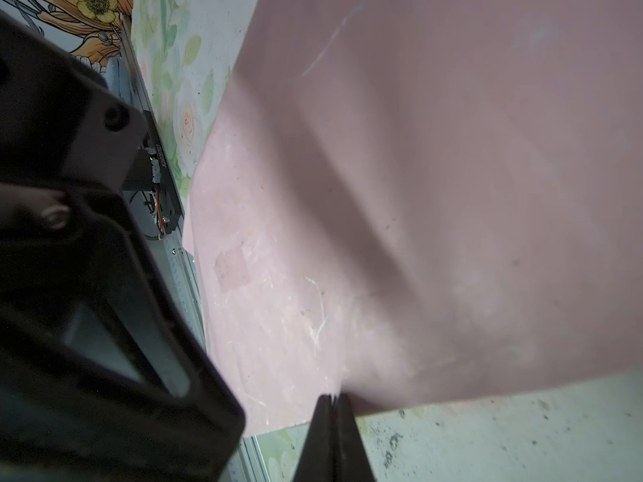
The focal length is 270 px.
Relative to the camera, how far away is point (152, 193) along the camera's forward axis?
0.456 m

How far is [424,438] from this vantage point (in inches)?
6.07

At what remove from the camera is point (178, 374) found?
0.064 m

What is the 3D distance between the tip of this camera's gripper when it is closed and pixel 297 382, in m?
0.020

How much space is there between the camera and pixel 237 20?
0.258m

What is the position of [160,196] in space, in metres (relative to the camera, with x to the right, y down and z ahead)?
(-0.261, -0.067, 0.453)

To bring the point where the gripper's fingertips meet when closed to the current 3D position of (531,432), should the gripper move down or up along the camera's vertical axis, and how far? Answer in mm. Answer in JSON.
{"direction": "down", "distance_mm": 26}

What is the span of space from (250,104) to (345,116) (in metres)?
0.053

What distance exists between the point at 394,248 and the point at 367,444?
18.1 cm

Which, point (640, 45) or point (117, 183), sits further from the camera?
point (117, 183)

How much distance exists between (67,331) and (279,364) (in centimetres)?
7.0

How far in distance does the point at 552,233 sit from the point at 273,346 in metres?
0.104

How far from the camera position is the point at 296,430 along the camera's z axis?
0.832ft

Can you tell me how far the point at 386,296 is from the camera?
0.074 metres

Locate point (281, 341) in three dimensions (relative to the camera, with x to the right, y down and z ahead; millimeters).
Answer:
(-17, 40, 114)

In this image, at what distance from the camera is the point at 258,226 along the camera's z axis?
0.120m

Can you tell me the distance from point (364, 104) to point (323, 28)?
2.6 cm

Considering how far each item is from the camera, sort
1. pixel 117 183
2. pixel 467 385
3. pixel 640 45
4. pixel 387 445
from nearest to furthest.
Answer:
pixel 640 45 → pixel 467 385 → pixel 117 183 → pixel 387 445

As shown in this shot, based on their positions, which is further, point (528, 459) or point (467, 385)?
point (528, 459)

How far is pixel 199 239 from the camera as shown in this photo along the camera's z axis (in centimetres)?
16.3

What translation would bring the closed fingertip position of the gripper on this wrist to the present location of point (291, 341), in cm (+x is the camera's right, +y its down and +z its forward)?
(-1.5, -1.7, 1.7)

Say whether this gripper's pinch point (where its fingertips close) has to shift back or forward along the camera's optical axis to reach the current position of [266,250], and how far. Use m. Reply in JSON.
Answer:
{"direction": "forward", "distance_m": 0.026}

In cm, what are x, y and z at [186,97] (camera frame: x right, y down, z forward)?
(-17.3, -17.2, 36.4)

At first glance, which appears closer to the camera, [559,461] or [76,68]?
[76,68]

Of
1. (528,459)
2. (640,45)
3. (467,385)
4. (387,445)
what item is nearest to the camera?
(640,45)

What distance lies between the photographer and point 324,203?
8.8 cm

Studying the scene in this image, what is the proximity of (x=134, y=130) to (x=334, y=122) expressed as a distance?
0.204ft
